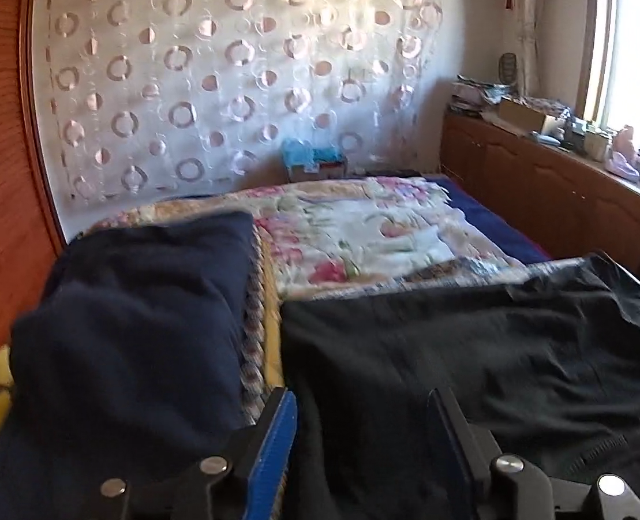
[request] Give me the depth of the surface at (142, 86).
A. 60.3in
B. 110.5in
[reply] A
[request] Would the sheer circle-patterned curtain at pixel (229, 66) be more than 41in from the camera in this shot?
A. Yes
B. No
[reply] A
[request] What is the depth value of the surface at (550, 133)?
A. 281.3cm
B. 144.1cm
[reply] B
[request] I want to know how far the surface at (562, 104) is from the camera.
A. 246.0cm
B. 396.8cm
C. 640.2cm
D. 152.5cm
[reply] D
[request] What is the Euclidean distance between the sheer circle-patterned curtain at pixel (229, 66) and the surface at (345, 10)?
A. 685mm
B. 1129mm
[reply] A
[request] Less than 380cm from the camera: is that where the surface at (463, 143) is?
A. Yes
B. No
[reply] A
